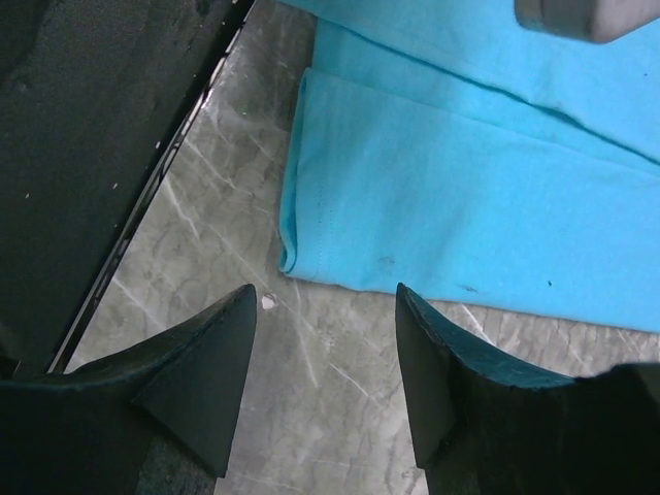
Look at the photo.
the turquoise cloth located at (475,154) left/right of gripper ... right
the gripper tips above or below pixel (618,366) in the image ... above
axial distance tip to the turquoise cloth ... 10.5 cm
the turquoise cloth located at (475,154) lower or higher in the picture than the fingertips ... higher
